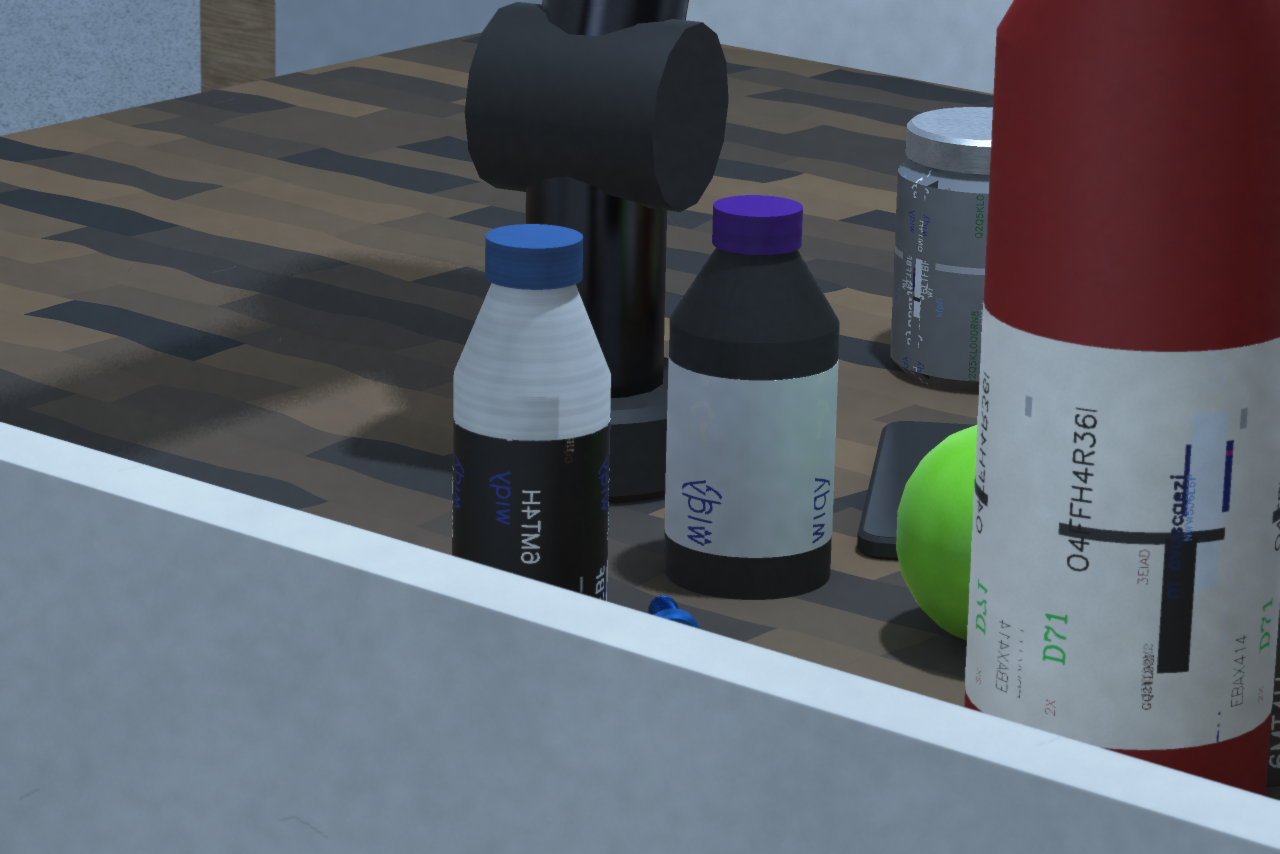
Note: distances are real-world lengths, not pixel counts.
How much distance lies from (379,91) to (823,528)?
789 millimetres

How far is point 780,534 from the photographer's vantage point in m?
1.34

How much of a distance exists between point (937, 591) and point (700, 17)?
0.99 metres

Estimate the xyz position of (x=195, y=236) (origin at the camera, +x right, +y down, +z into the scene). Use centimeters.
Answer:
(-19.9, -8.5, 179.5)

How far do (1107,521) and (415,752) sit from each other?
0.29m

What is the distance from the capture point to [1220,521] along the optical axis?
1101 mm

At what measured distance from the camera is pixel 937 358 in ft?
5.19

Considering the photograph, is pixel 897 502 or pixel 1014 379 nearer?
pixel 1014 379

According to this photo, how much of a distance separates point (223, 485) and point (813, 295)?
248 millimetres

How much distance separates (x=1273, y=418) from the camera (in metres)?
1.10

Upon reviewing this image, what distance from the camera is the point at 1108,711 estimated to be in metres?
1.11

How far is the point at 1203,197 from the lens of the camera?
107.0 centimetres

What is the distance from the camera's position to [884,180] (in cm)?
192.5

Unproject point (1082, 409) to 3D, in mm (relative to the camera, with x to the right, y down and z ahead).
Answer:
(120, -5, 1091)

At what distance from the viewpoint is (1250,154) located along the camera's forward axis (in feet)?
3.52

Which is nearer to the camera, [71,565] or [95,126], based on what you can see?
[71,565]

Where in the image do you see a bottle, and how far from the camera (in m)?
[751,413], 1.328 m

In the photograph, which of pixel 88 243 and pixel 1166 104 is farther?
pixel 88 243
